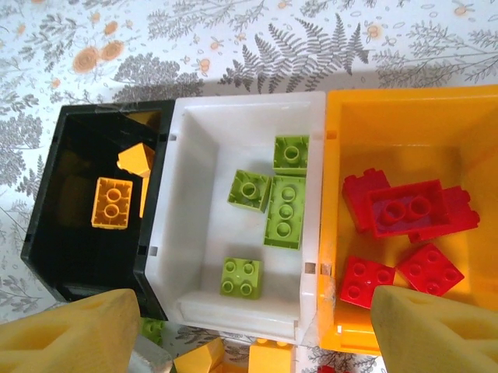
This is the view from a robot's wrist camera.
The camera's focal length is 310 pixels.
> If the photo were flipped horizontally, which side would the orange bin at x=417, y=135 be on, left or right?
Left.
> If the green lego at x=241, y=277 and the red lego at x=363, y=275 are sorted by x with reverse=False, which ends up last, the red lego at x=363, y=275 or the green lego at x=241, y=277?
The red lego.
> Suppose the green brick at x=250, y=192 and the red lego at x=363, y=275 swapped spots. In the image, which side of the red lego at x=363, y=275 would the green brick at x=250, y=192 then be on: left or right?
Right.
